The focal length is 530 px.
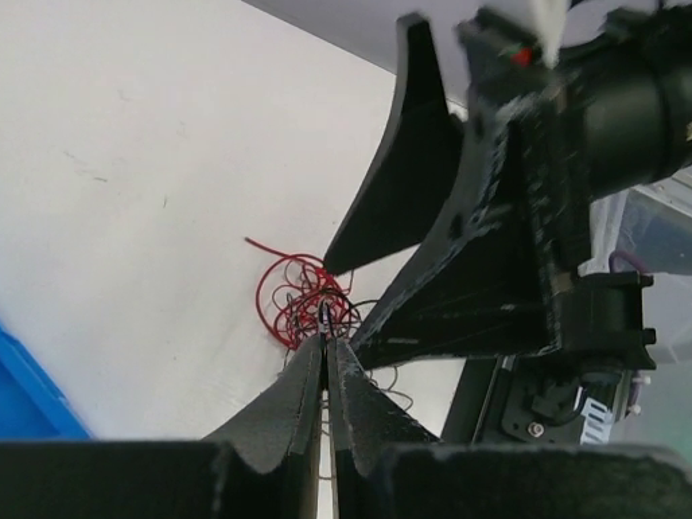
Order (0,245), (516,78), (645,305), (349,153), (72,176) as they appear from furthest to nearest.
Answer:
(349,153) > (72,176) > (0,245) > (645,305) > (516,78)

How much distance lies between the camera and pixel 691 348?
15.45 inches

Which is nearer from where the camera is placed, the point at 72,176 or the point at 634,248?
the point at 72,176

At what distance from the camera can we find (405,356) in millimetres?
211

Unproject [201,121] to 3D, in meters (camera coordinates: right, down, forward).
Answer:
(-0.157, -0.149, 0.576)

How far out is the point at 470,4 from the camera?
0.603m

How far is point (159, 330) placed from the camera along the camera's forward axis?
484 mm

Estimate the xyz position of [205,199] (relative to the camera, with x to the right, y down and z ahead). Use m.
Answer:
(-0.145, -0.061, 0.543)

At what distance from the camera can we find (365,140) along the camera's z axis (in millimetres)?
611

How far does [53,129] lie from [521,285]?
521 mm

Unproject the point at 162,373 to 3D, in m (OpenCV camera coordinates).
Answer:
(-0.167, 0.103, 0.470)

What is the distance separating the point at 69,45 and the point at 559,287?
596mm

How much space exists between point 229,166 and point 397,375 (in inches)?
11.00

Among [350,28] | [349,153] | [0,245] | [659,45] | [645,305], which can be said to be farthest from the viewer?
[350,28]

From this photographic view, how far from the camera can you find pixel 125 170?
53.7cm

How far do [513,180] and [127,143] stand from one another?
19.19 inches

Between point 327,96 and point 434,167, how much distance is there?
40.9 centimetres

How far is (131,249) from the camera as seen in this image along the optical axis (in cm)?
50.7

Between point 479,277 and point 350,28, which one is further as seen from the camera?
point 350,28

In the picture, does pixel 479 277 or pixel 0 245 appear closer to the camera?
pixel 479 277

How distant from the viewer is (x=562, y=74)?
0.487ft

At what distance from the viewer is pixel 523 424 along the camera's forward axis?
1.692 feet

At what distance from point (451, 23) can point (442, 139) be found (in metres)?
0.453
